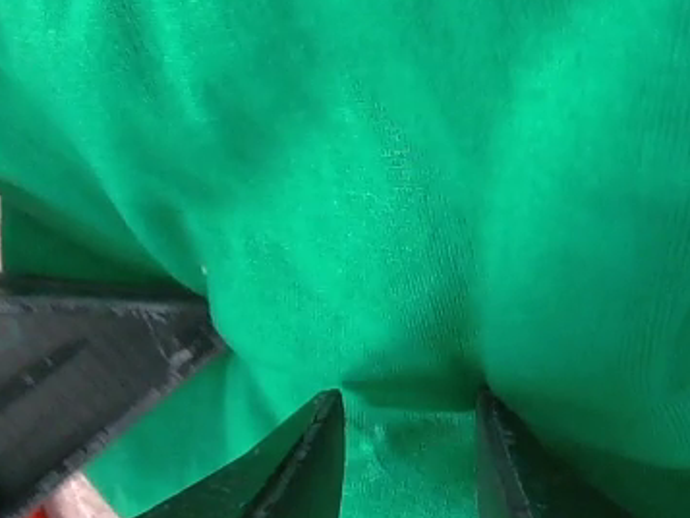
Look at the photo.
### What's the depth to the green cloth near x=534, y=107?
103 millimetres

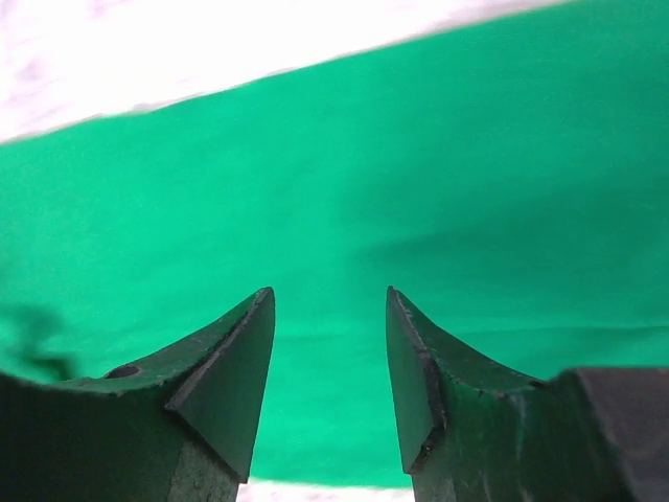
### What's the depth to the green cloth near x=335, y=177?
193 millimetres

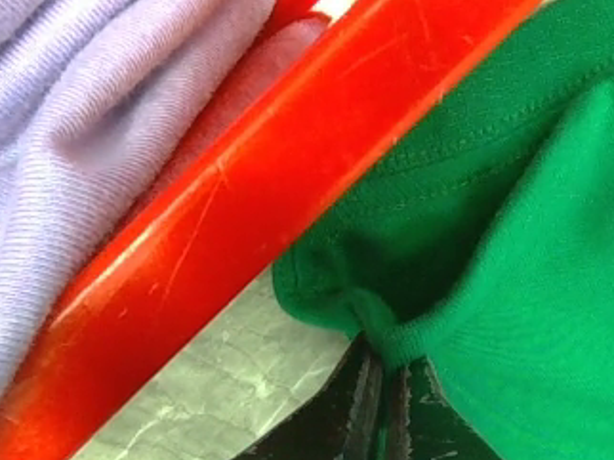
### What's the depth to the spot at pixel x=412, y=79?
79 millimetres

